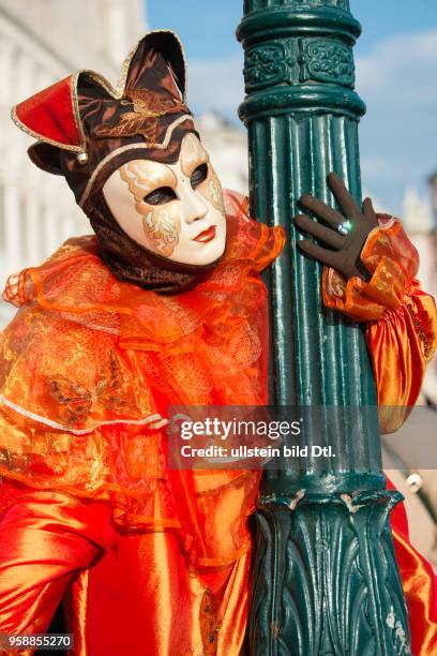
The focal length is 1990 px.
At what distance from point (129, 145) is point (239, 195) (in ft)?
1.74

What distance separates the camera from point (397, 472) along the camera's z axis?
5033 mm

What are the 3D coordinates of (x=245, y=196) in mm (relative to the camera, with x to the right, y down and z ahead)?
(59, -285, 4308)

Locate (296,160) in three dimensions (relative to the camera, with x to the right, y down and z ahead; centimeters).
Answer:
(15, -32, 376)

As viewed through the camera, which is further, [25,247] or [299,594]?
[25,247]

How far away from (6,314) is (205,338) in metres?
25.9

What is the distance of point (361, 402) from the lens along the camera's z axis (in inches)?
148

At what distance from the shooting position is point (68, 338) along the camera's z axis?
385 cm

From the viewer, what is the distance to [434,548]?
5.05m

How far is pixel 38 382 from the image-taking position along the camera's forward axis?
380cm

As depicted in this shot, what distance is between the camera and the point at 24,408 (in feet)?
12.4

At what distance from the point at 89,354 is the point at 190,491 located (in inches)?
13.0

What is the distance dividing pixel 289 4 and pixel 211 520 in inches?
39.1

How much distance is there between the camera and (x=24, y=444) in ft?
12.4

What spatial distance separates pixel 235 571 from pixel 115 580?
24cm

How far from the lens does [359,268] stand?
3745 mm

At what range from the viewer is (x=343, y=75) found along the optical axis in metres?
3.77

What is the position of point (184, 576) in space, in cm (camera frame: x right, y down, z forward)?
(-7, 49, 390)

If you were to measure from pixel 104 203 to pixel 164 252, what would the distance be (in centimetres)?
17

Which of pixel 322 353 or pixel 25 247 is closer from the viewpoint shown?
pixel 322 353
